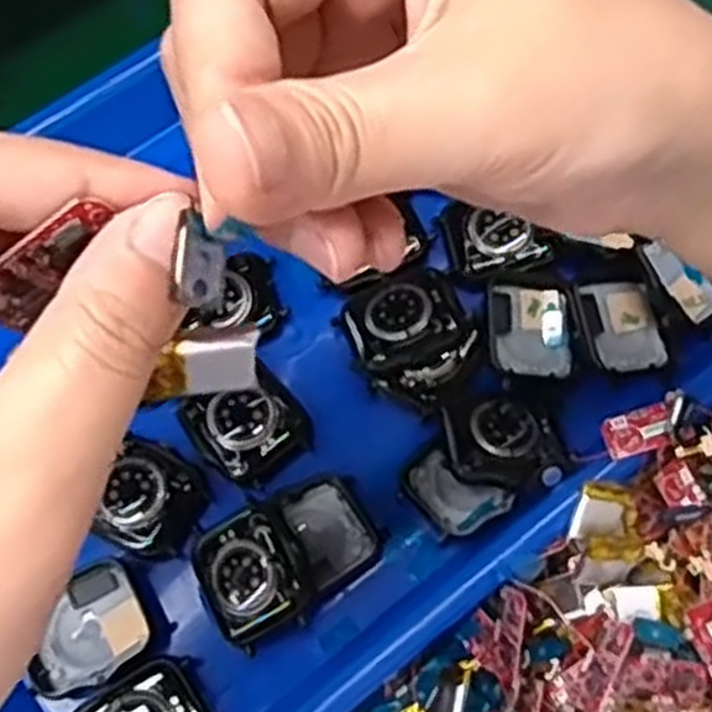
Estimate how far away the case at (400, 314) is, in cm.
34.8
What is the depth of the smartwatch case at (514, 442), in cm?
33.0
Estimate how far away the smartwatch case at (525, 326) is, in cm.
35.3
